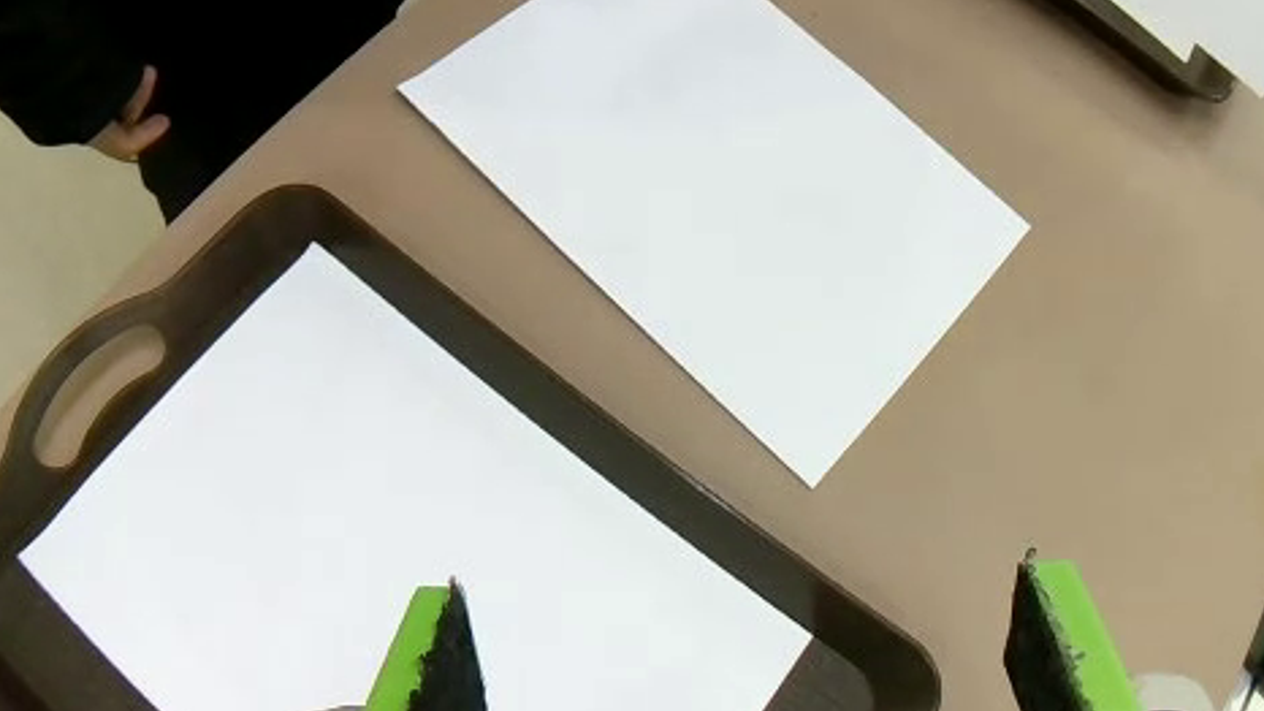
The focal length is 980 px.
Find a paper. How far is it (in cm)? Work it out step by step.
Location: (796, 242)
Edge pixels: (535, 0), (921, 358)
Size in pixels = √((921 - 535)² + (358 - 0)²) = 526 px
True size ≈ 28.9 cm
Distance = focal length · true size / size in pixels = 980 · 28.9 / 526 = 53.8 cm
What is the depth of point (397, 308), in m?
0.442
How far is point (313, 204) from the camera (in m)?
0.438
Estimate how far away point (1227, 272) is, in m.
0.571
